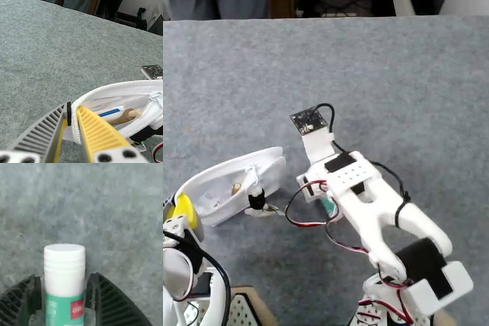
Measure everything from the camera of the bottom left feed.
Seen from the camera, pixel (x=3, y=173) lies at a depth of 12.0 centimetres.
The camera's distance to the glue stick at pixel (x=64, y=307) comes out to 11.7 centimetres.
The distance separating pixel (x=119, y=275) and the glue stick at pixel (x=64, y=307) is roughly 3.4 centimetres.
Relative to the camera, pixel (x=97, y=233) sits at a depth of 12.6 centimetres.
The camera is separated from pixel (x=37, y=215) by 12.4 centimetres.
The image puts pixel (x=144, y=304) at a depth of 13.3 centimetres.
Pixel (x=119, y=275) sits 13.0 centimetres from the camera.
